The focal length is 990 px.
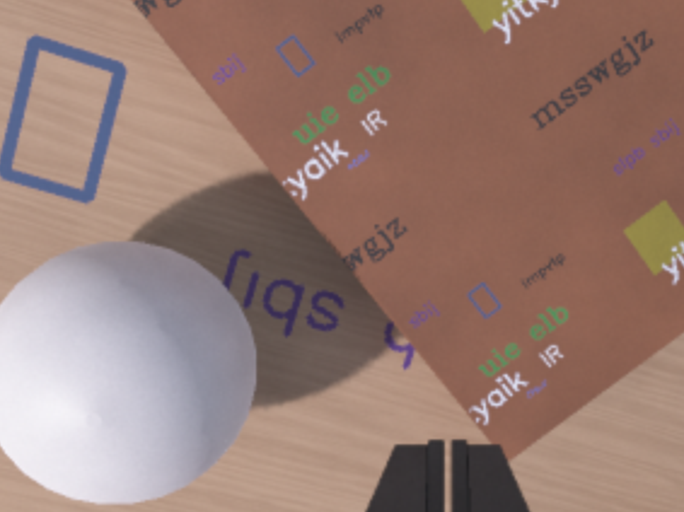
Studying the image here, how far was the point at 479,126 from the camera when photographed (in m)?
0.276

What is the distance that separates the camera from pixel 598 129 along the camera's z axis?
0.905 feet

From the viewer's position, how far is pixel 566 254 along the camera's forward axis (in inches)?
11.18

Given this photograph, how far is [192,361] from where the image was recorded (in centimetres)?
25.0

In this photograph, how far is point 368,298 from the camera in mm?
310

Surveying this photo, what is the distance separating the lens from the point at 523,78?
27.3 cm

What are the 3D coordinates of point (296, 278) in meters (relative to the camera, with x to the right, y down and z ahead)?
(-0.014, 0.007, 0.308)

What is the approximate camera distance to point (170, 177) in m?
0.301

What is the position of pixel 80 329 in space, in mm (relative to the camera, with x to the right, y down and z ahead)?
(-62, 18, 245)

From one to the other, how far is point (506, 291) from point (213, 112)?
10.0 cm

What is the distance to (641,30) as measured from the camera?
0.270 m
